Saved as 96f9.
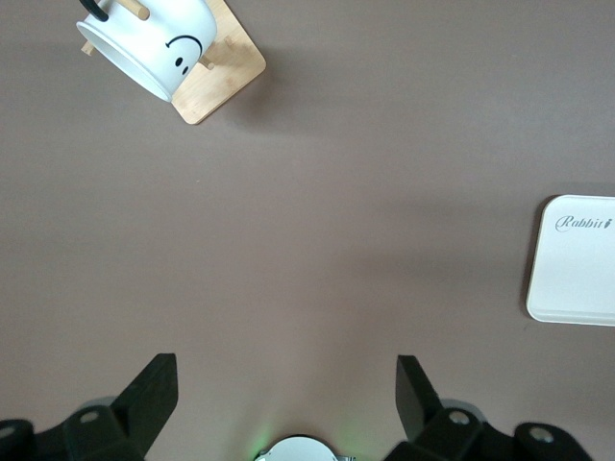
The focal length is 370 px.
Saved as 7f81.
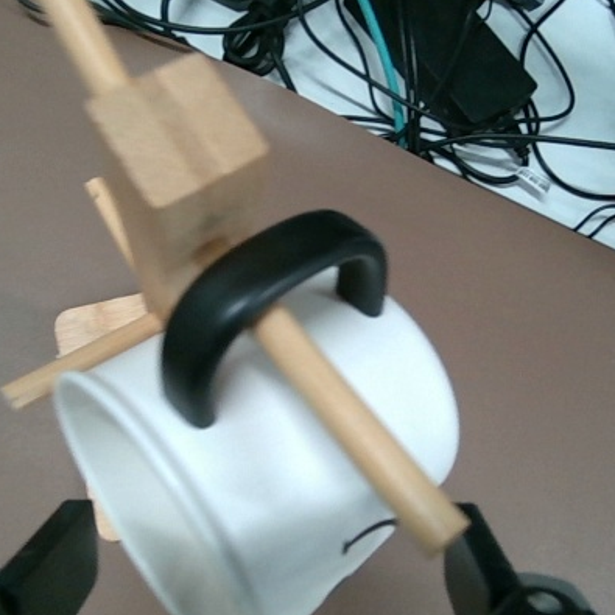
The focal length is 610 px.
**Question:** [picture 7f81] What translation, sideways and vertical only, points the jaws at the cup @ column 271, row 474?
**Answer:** Right: 0.2 cm and up: 2.7 cm.

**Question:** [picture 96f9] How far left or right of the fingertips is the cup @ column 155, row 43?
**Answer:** Left: 12.3 cm.

